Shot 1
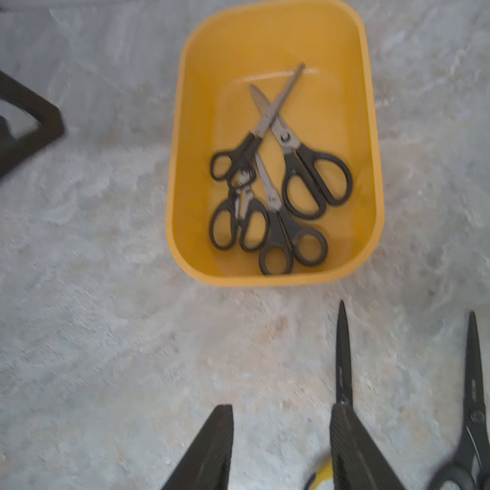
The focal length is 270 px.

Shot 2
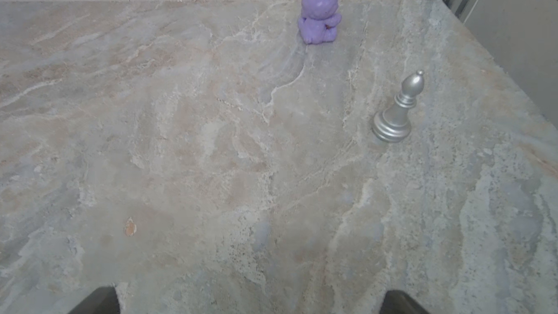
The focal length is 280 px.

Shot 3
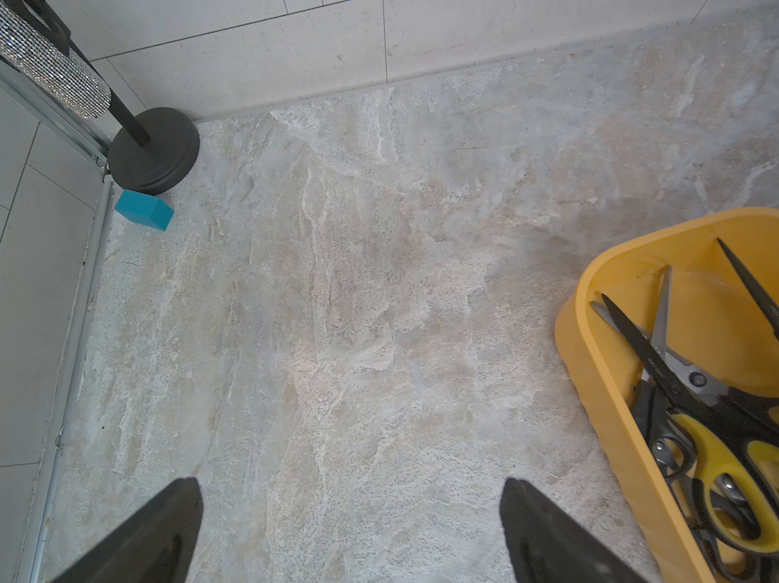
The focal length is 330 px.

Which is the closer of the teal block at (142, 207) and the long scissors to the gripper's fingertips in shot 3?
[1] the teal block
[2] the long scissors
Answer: 2
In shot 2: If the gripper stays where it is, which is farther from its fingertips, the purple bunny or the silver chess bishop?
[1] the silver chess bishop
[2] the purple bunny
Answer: 2
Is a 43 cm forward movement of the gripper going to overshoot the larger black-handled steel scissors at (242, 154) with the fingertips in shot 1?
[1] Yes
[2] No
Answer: 1
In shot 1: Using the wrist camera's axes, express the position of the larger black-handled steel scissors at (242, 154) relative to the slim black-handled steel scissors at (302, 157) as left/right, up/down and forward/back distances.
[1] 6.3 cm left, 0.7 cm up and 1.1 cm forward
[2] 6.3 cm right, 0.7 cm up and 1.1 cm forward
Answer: 1
